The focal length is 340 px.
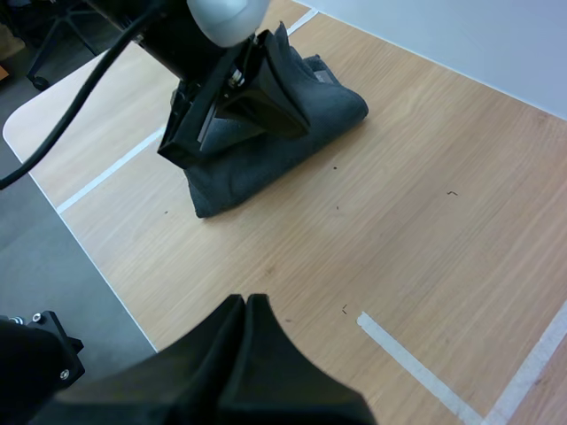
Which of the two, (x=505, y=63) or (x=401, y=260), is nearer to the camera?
(x=401, y=260)

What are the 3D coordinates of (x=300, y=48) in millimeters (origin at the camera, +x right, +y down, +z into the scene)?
(18, -230, 469)

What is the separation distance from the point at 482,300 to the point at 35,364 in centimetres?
38.1

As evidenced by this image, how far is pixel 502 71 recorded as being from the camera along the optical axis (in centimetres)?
36.7

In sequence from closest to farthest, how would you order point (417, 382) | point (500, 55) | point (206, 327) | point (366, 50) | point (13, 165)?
point (206, 327)
point (417, 382)
point (500, 55)
point (366, 50)
point (13, 165)

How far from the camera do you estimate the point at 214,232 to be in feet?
1.155

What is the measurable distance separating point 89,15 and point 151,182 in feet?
6.108

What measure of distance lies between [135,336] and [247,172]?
88.0 cm

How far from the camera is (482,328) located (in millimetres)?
274

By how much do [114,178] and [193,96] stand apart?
0.856ft

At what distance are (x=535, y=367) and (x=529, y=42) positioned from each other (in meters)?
0.295

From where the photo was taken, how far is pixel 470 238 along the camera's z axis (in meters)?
0.311

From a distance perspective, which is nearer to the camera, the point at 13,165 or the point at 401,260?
the point at 401,260

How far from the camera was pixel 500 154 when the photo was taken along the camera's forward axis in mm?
347

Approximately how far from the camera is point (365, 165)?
0.364 m

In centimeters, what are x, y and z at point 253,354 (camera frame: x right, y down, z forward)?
(-0.7, 3.1, 7.5)

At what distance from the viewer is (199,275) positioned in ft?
1.088

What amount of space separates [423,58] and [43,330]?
0.516 meters

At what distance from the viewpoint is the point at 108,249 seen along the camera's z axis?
0.360 meters

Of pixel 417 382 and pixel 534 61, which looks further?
pixel 534 61

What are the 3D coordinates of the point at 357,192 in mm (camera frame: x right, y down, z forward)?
(71, -23, 350)

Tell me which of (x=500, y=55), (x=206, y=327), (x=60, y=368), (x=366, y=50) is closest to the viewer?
(x=206, y=327)

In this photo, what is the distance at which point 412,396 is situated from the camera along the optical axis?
259 mm
